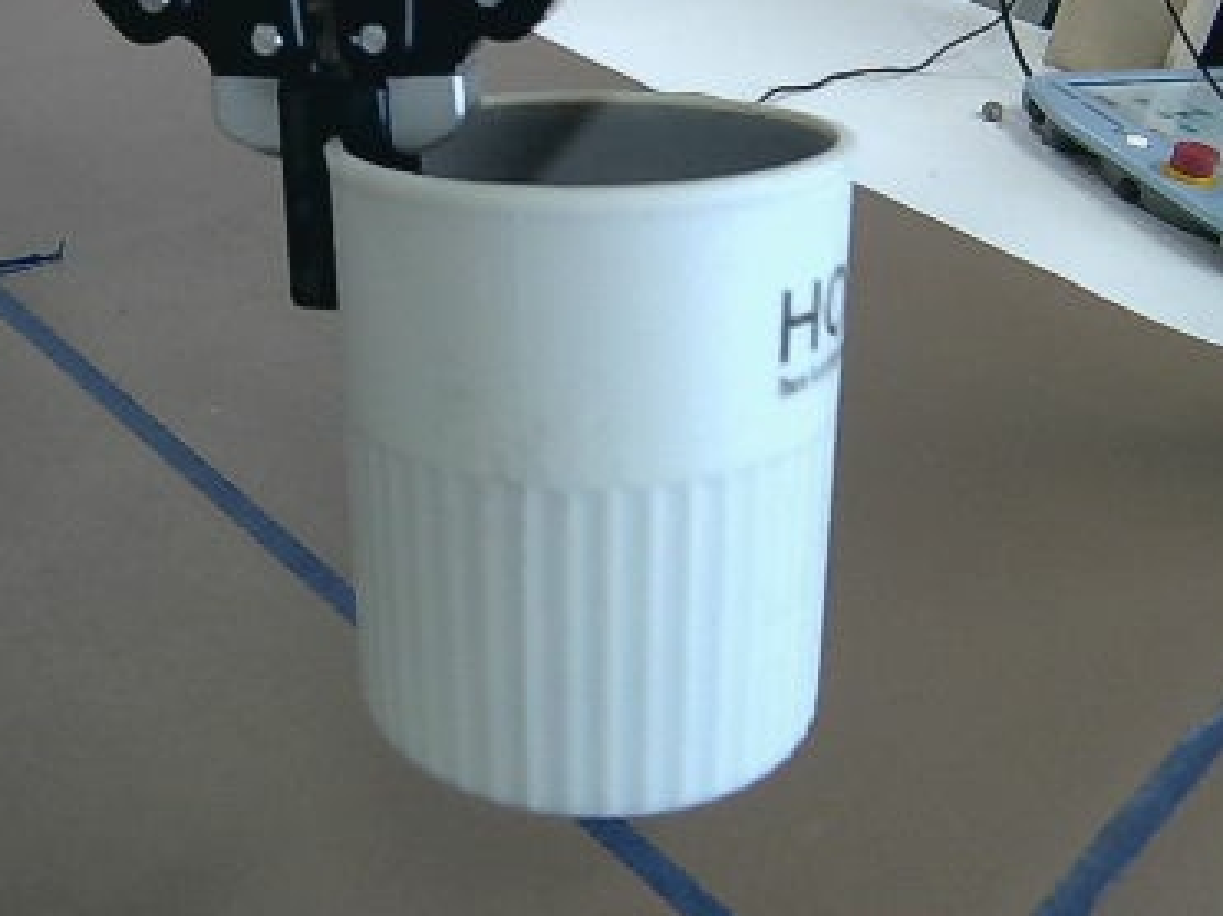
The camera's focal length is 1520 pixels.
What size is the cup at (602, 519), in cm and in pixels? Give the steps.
Physical span ≈ 11.4 cm
Edges: (587, 97), (614, 815)
Apparent span = √((614 - 587)² + (815 - 97)²) = 719 px
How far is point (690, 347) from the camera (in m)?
0.211
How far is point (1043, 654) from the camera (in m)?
0.455
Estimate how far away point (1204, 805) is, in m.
0.409
